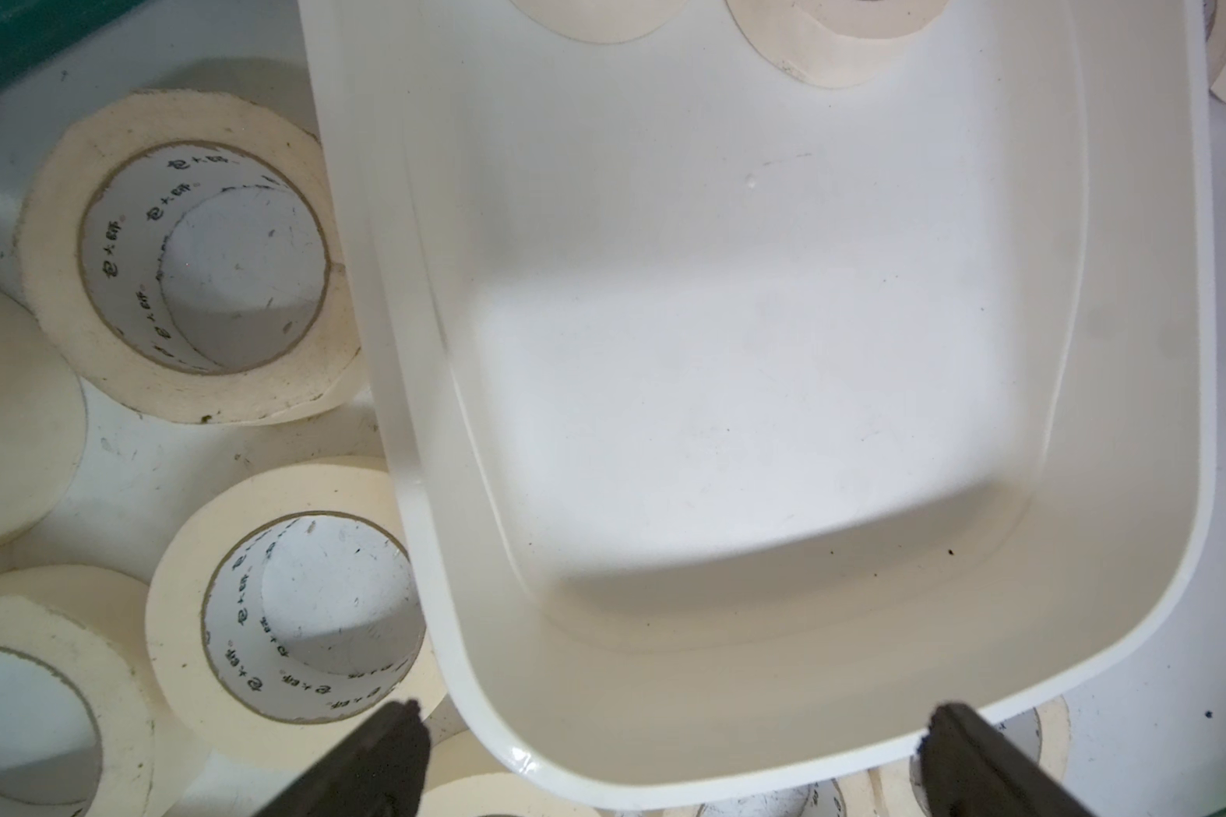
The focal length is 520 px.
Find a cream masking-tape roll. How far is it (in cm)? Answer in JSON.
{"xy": [64, 752], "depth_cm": 22.0}
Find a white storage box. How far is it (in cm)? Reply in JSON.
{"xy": [790, 350], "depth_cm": 27.5}
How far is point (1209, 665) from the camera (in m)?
0.347
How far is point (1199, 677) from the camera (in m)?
0.346
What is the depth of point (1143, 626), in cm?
22.0
